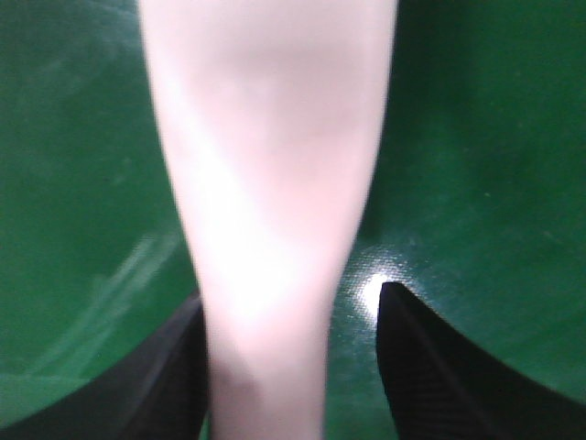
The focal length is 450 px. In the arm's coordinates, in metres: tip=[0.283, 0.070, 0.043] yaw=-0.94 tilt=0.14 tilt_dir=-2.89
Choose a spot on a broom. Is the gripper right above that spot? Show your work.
Broom: at (266, 137)
Spot straight below the gripper: (295, 317)
Error right in the image ~ -0.005 m
Error up in the image ~ 0.057 m
Image right, in the arm's axes = (cos(yaw), sin(yaw)) = (cos(-0.94), sin(-0.94)) = (0.590, -0.808)
Image up, in the arm's axes = (-sin(yaw), cos(yaw)) = (0.808, 0.590)
Move = error right * image right + error up * image up = -0.005 * (0.590, -0.808) + 0.057 * (0.808, 0.590) = (0.043, 0.038) m
Goal = tip + move = (0.283, 0.070) + (0.043, 0.038) = (0.326, 0.108) m
Length of the move = sqrt(0.043**2 + 0.038**2) = 0.057 m
Lined up (within 0.02 m)? 0.057 >= 0.02, so no
